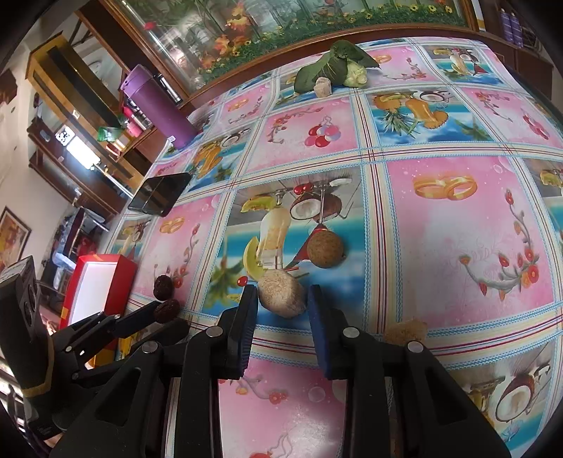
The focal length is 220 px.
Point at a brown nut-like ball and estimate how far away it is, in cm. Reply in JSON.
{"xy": [325, 248], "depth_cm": 11.9}
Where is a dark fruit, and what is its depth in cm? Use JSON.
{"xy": [167, 310], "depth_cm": 16.3}
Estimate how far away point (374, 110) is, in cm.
19.7
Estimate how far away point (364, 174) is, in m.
0.157
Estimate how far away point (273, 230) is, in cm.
17.0
